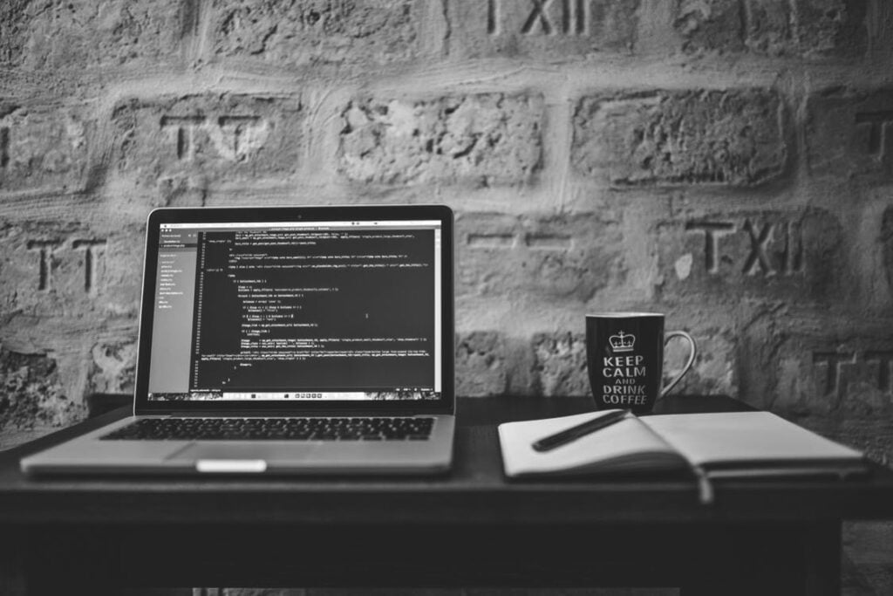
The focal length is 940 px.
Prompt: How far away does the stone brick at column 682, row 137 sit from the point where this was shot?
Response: 1.021 m

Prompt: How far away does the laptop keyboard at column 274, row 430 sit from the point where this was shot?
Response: 0.794 m

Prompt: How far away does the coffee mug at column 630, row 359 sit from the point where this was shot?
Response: 0.889 m

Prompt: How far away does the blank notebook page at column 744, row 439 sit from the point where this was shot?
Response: 0.735 m

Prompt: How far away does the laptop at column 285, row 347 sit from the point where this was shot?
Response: 0.911 m

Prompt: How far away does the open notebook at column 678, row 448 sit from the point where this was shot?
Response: 0.723 m

